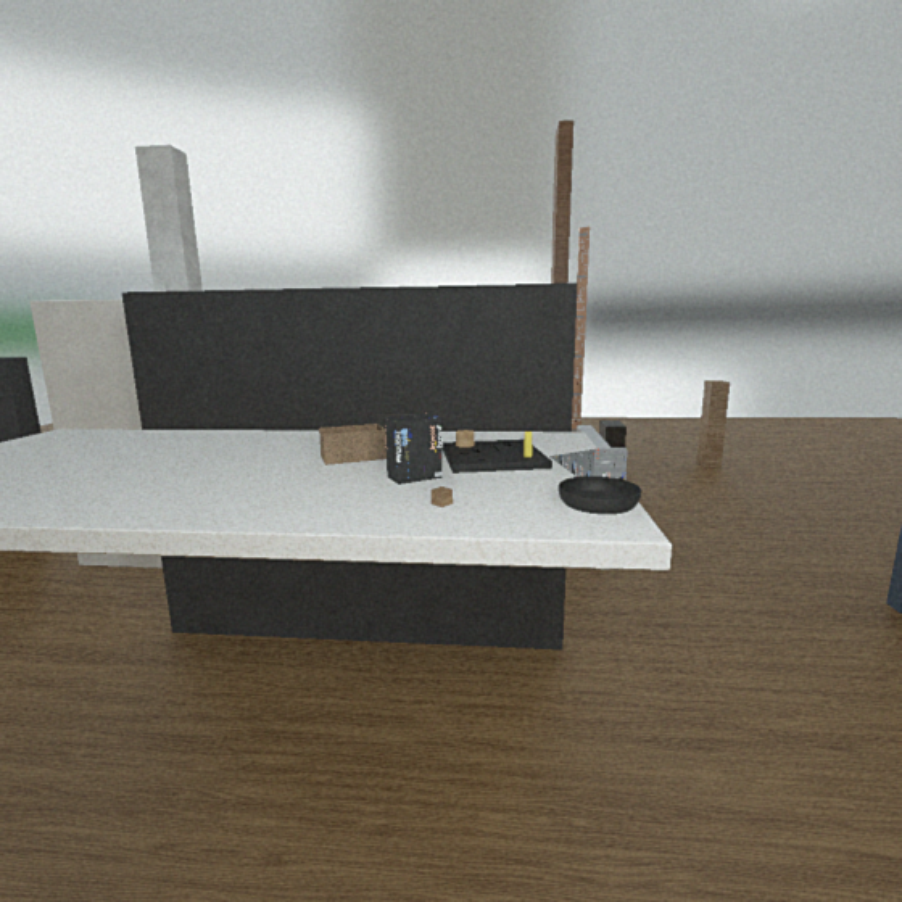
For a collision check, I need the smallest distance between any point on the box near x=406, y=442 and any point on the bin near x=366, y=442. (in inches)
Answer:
4.1
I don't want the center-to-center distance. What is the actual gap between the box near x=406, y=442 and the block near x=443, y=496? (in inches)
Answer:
3.6
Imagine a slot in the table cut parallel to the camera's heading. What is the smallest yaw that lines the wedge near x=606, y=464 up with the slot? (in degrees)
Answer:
7
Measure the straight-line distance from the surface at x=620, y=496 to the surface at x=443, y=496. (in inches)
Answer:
8.7
